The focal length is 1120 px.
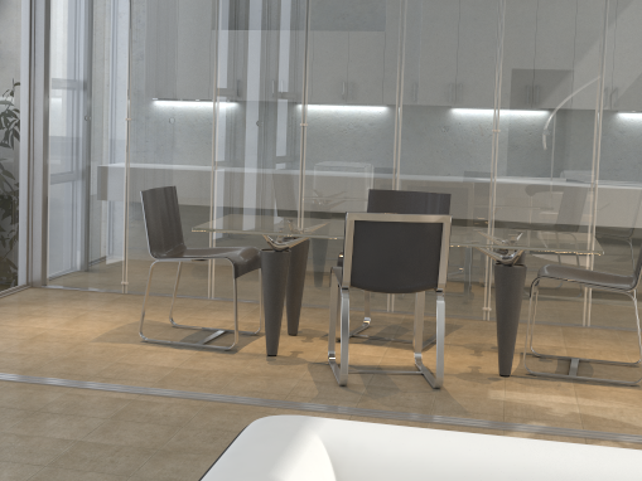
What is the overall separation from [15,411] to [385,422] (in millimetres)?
1720

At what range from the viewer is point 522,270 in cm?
620

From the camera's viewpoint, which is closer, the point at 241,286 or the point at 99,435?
the point at 99,435

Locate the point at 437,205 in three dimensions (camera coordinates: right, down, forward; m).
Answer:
(0.74, -0.23, 7.32)

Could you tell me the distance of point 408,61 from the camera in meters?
7.89

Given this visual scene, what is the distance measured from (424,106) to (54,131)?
2790 millimetres

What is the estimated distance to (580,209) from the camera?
25.6 ft

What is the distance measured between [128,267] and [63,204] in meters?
0.71

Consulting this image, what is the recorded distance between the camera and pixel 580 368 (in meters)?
6.62

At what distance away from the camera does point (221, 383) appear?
5.84 m

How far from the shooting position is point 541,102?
7.75 m

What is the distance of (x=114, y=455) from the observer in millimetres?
4568

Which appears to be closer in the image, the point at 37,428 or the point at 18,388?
the point at 37,428

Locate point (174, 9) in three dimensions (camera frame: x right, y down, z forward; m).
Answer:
(-1.07, -1.70, 8.10)

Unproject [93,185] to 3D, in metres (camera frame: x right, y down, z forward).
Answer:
(-1.72, -0.41, 8.35)

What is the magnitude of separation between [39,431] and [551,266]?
10.8ft

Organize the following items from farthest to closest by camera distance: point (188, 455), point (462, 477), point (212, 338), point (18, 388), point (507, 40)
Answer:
point (507, 40)
point (212, 338)
point (18, 388)
point (188, 455)
point (462, 477)

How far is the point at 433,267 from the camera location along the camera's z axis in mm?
5880

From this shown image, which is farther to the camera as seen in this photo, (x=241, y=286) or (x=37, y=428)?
(x=241, y=286)

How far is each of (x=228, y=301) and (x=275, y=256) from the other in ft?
6.38

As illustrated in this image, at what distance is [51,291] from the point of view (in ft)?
27.4

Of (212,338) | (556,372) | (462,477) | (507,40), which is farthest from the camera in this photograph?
(507,40)

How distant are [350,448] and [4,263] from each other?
604 centimetres
